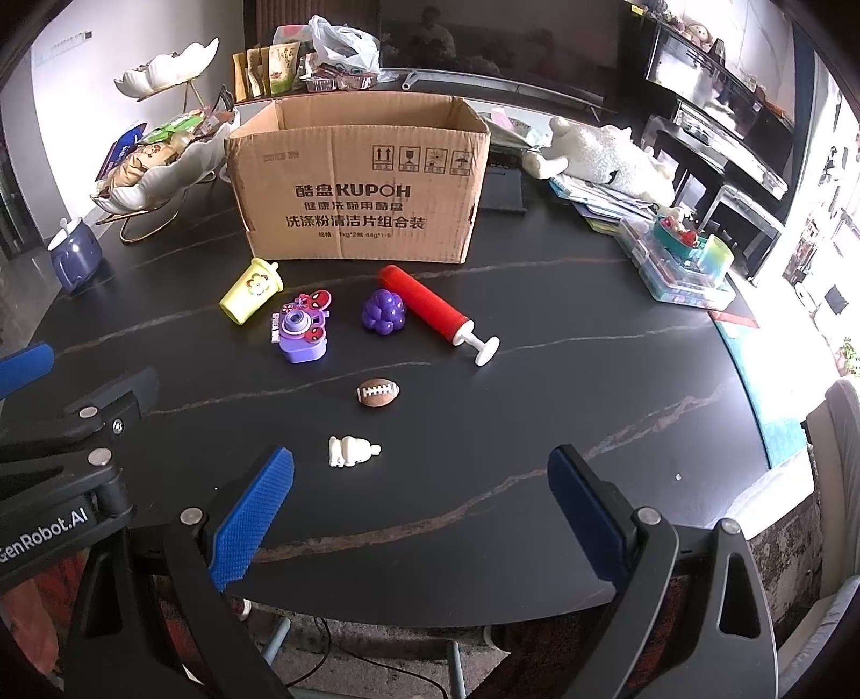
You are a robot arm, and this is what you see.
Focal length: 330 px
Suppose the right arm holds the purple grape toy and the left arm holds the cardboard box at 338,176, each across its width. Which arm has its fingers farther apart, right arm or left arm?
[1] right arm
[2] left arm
[2]
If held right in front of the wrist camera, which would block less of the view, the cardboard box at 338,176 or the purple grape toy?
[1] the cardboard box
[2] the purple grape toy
[2]
